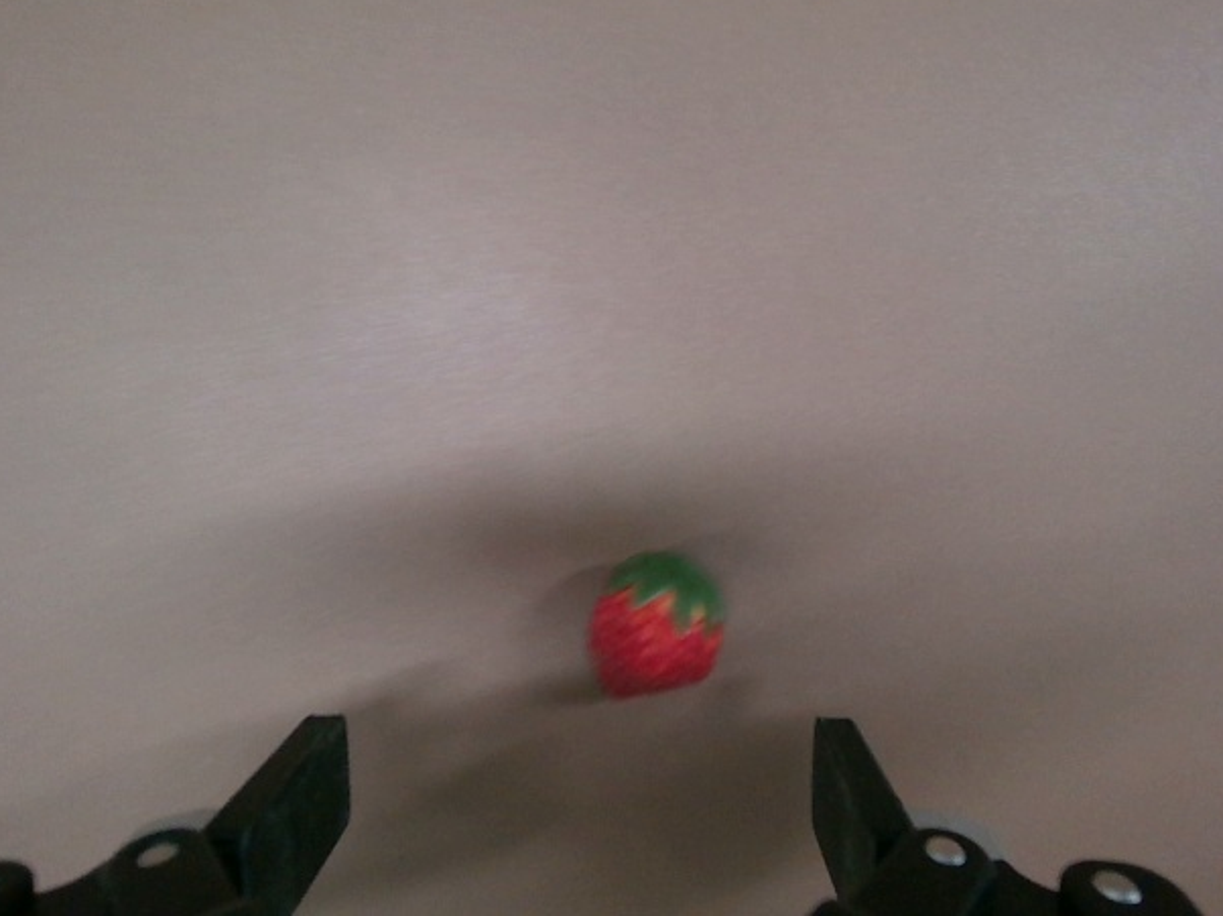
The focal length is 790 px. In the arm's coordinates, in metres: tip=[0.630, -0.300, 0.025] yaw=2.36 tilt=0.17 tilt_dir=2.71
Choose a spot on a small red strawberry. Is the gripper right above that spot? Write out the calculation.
Small red strawberry: pixel (659, 612)
Going straight down, the gripper lands at: (571, 686)
Error right in the image: about 0.017 m
Error up in the image: about 0.025 m
Image right, in the arm's axes = (cos(yaw), sin(yaw)) = (cos(2.36), sin(2.36)) = (-0.710, 0.704)
Image up, in the arm's axes = (-sin(yaw), cos(yaw)) = (-0.704, -0.710)
Move = error right * image right + error up * image up = 0.017 * (-0.710, 0.704) + 0.025 * (-0.704, -0.710) = (-0.030, -0.006) m
New position = tip + move = (0.630, -0.300) + (-0.030, -0.006) = (0.600, -0.306) m
Distance to move = sqrt((-0.030)^2 + (-0.006)^2) = 0.031 m
Lined up (within 0.02 m)? 0.031 >= 0.02, so no
